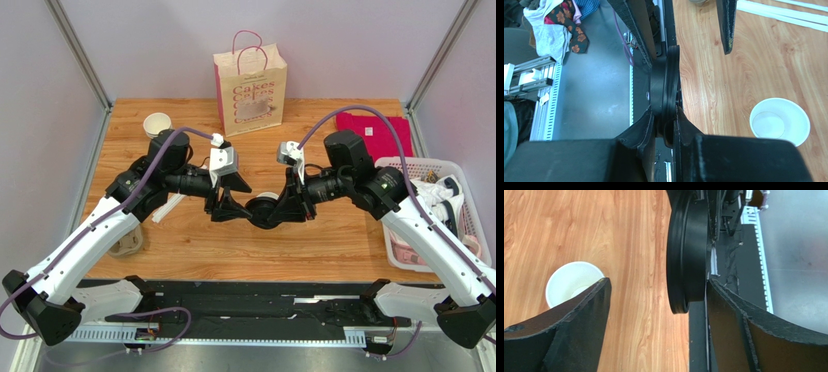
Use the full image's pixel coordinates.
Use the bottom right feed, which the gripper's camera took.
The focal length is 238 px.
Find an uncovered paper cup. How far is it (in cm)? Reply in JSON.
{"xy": [572, 284], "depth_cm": 40.8}
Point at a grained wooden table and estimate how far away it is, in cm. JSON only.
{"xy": [506, 232], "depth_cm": 47.3}
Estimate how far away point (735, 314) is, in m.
0.092
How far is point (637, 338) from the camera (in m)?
0.422
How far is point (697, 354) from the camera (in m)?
0.425
